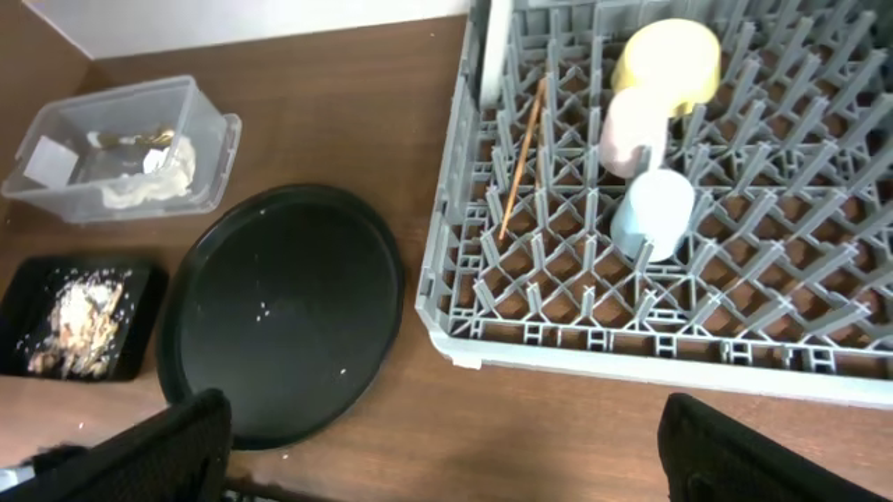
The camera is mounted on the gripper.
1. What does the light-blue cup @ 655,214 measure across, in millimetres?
69
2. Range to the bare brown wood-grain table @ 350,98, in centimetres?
74.2
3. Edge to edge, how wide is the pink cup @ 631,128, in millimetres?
64
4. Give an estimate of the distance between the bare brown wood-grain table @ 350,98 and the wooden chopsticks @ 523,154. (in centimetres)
33.0
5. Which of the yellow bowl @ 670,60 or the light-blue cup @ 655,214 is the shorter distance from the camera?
light-blue cup
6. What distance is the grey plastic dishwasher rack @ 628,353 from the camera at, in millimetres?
471
